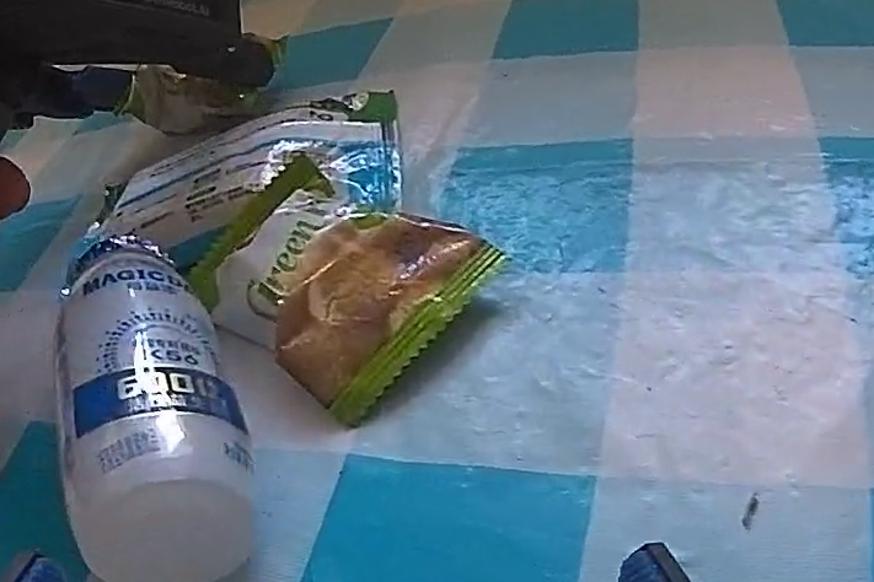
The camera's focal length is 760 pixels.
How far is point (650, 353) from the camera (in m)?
0.16
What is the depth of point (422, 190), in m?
0.23
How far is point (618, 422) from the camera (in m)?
0.15
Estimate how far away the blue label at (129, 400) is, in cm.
15.8
